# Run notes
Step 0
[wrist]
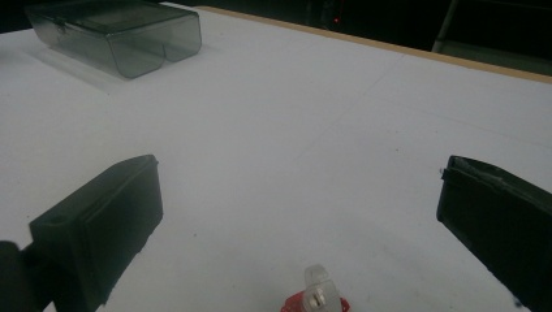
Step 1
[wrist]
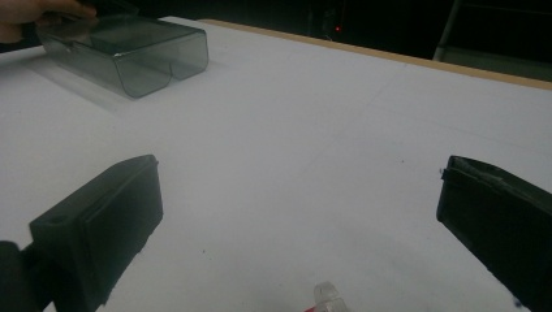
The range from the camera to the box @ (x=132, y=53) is 11 inches.
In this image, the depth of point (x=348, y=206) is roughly 7 inches.
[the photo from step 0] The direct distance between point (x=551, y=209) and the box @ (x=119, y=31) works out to 13 inches.
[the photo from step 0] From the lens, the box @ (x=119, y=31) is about 11 inches away.
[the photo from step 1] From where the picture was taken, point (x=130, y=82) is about 12 inches away.
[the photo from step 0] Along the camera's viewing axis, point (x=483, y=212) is 3 inches out.
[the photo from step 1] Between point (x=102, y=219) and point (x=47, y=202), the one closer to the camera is point (x=102, y=219).
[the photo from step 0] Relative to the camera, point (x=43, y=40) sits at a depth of 15 inches.
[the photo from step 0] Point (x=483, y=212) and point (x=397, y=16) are 69 inches apart.
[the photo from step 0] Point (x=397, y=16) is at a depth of 60 inches.
